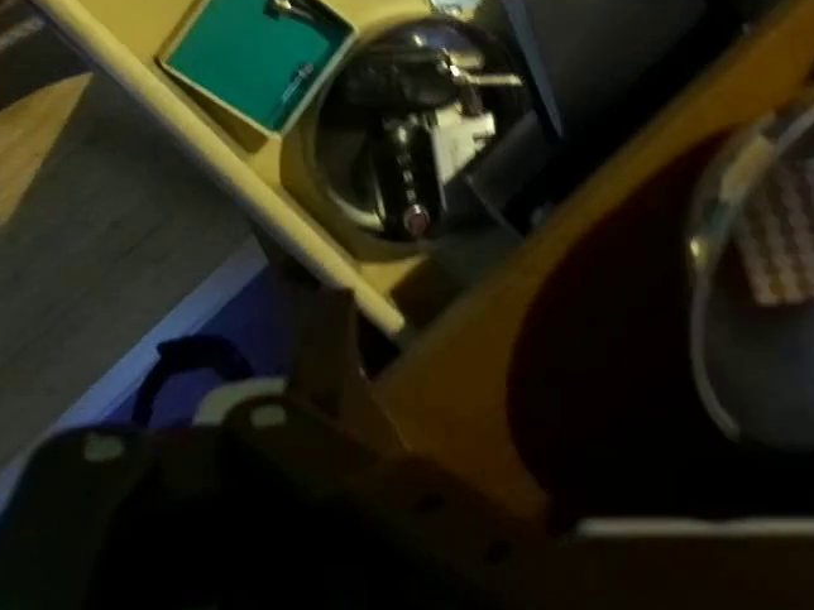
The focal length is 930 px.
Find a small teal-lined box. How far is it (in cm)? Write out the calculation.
Pixel: (253, 49)
Edge pixels: (197, 0), (317, 86)
Size in pixels = sqrt((317 - 197)**2 + (86 - 0)**2) = 148 px
True size ~ 7.2 cm
Depth = focal length * true size / size in pixels = 930 * 7.2 / 148 = 45.2 cm
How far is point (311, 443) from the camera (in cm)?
11.0
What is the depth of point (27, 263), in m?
1.49
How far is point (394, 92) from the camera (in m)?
0.48
